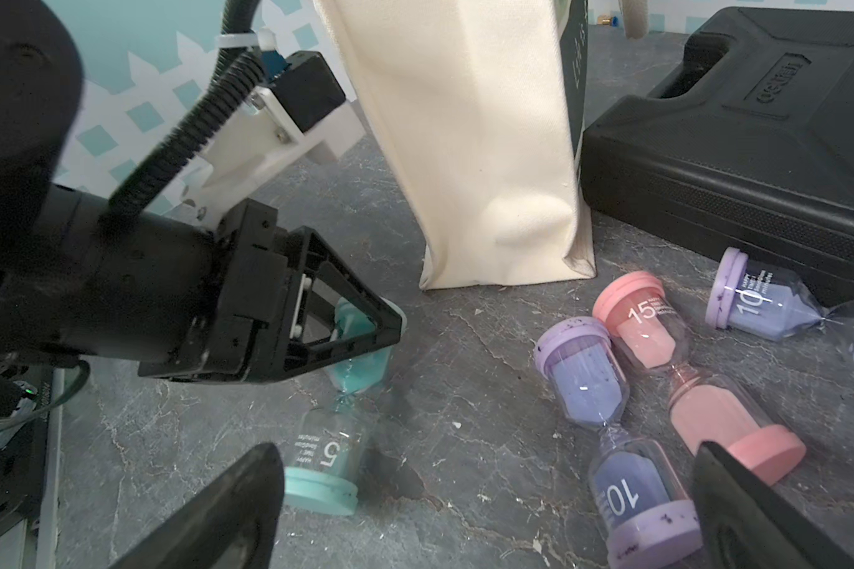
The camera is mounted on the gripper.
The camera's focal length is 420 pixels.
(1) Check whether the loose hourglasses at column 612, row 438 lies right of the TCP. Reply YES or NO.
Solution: YES
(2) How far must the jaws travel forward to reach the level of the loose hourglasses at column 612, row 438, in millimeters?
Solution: 71mm
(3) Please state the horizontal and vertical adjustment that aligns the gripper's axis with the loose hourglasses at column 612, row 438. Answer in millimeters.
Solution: 55mm to the right, 74mm down
